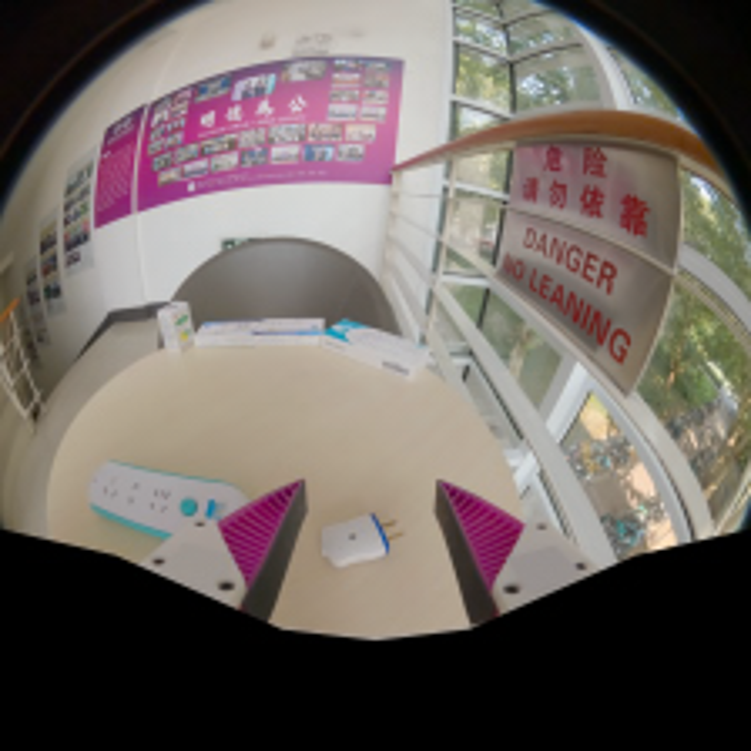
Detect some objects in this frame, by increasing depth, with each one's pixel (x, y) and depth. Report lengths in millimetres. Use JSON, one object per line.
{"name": "white power adapter", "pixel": [360, 538], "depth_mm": 203}
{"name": "danger sign", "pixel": [608, 300], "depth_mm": 268}
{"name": "small white box", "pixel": [172, 320], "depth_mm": 373}
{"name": "small white box", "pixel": [393, 353], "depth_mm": 411}
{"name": "small white box", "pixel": [212, 333], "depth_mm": 425}
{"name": "small white box", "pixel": [266, 330], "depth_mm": 445}
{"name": "gray chair", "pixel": [279, 276], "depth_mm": 982}

